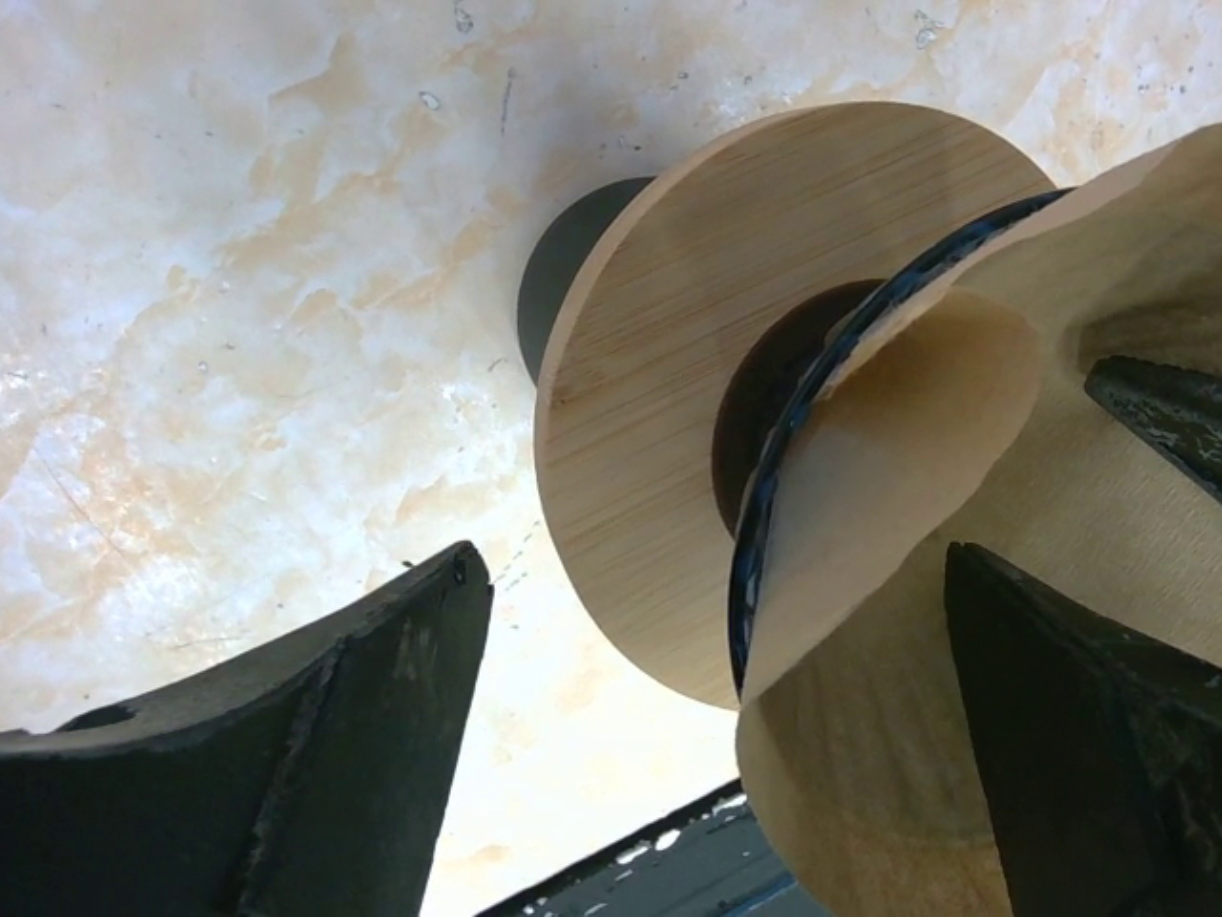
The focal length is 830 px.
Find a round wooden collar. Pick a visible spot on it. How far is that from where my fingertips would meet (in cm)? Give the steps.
Where the fingertips would meet: pixel (716, 566), depth ≈ 14.9 cm
Round wooden collar: pixel (829, 190), depth ≈ 13.8 cm
Ahead = object depth − fingertip depth = 13.8 − 14.9 = -1.1 cm
Right of the fingertips ≈ 1.9 cm
Down from the fingertips ≈ -6.4 cm
Straight-line distance = √(ahead² + right² + down²) = √((-1.1)² + 1.9² + (-6.4)²) = 6.8 cm
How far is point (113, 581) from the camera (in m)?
0.251
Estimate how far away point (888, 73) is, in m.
0.284
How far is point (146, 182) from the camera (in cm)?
22.2
